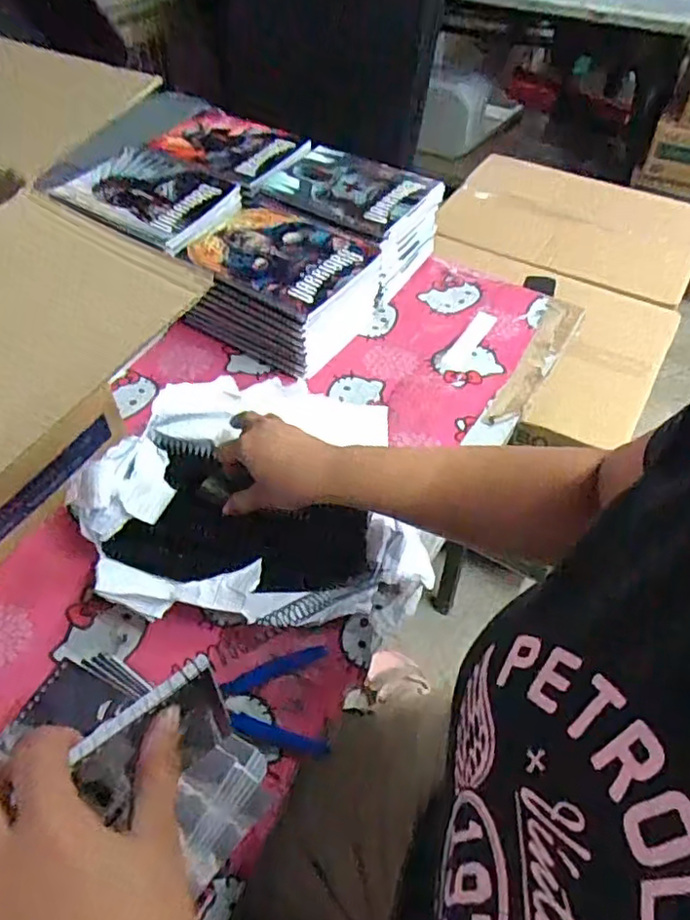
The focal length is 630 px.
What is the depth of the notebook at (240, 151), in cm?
89.2
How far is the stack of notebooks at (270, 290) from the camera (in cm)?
79.1
